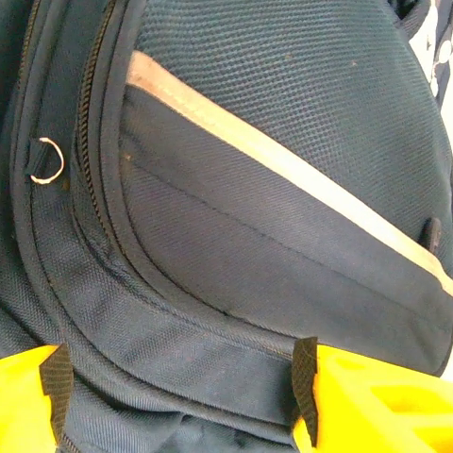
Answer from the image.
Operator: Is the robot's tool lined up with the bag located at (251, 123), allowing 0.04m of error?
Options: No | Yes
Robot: No
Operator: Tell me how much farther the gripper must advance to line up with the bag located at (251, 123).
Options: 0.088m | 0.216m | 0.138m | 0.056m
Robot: 0.056m
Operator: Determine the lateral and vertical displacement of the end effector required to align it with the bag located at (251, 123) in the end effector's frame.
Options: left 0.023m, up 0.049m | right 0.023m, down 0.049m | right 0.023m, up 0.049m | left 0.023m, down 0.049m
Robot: right 0.023m, up 0.049m
